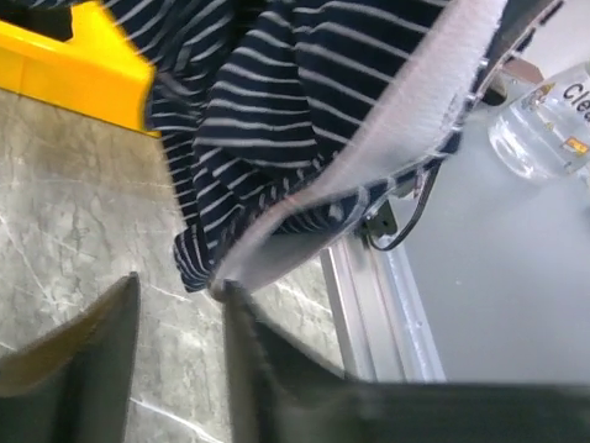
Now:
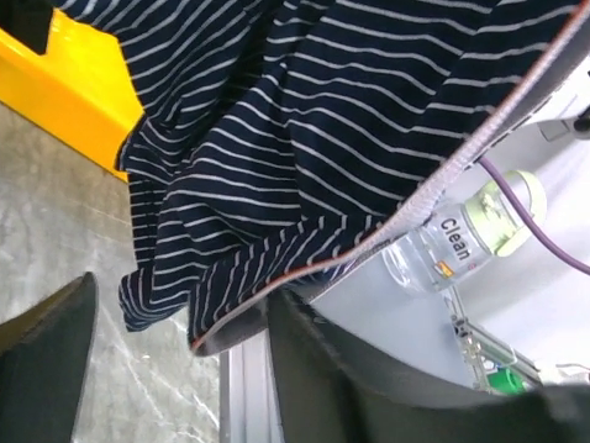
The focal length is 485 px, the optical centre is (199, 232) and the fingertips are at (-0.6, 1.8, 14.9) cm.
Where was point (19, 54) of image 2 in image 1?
[43, 48]
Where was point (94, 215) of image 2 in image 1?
[164, 191]
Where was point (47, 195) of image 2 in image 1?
[112, 184]
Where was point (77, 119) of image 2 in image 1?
[120, 97]
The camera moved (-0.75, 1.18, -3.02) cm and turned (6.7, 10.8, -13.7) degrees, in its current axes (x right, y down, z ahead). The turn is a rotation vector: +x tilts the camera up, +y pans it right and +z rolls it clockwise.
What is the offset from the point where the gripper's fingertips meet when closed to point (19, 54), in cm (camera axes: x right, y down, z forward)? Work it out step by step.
In image 1: (43, 48)
Lens distortion: small
Without the rotation = (43, 48) rotated by (-6.7, -10.8, 13.7) degrees = (-11, 56)
Parallax in x = -11 - 19 = -30 px
Pixels from centre = -11 - 199 = -210 px
Depth = (focal length × move right - pixels from centre × move ahead) / parallax = (485 × (-0.75) - (-210) × (-3.02)) / (-30) = (-363.75 - 634.2) / (-30) = -997.95 / (-30) = 33.3 cm
Right of the camera ≈ -12.5 cm
Down from the camera ≈ -12.3 cm
From the fingertips = (right, down, depth) - fingertips = (-12.5, -12.3, 33.3) - (-0.6, 1.8, 14.9) = (-11.9, -14.1, 18.4) cm
Would closing now pinch that exact spot? no
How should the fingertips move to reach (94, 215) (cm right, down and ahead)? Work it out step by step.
In image 1: (164, 191)
Lens distortion: small
Without the rotation = (164, 191) rotated by (-6.7, -10.8, 13.7) degrees = (75, 229)
Parallax in x = 75 - 94 = -19 px
Pixels from centre = 75 - 199 = -124 px
Depth = (focal length × move right - pixels from centre × move ahead) / parallax = (485 × (-0.75) - (-124) × (-3.02)) / (-19) = (-363.75 - 374.48) / (-19) = -738.23 / (-19) = 38.9 cm
Right of the camera = (x - centre x) × depth / focal length = (94 - 199) × 38.9 / 485 = -8.4 cm
Down from the camera = (y - centre y) × depth / focal length = (215 - 232) × 38.9 / 485 = -1.4 cm
From the fingertips = (right, down, depth) - fingertips = (-8.4, -1.4, 38.9) - (-0.6, 1.8, 14.9) = (-7.8, -3.2, 24.0) cm
Would closing now pinch that exact spot? no
